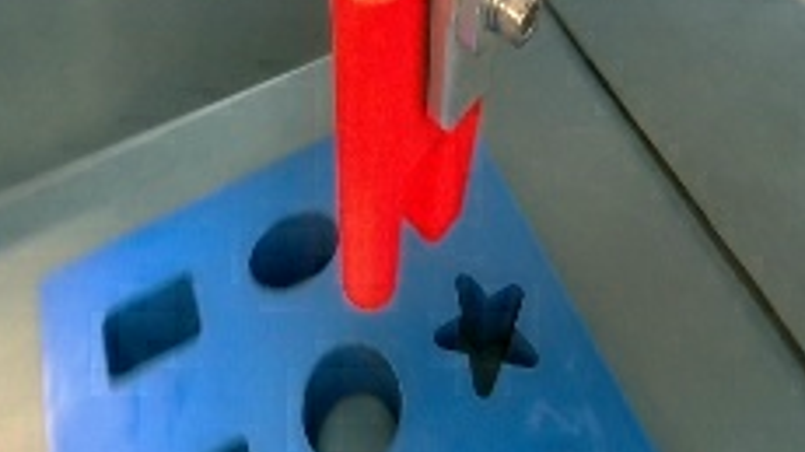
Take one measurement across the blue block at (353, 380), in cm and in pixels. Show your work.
Real size ≈ 25.0 cm
Edge pixels: (47, 380), (610, 380)
Size in pixels = 610 − 47 = 563 px
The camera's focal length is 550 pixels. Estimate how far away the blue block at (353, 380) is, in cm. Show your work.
Depth = focal length × real size / size in pixels = 550 × 25.0 / 563 = 24.4 cm
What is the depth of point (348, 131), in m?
0.140
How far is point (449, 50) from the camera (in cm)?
12.7
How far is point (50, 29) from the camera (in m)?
0.322
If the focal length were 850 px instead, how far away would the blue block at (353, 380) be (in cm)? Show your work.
Depth = focal length × real size / size in pixels = 850 × 25.0 / 563 = 37.7 cm
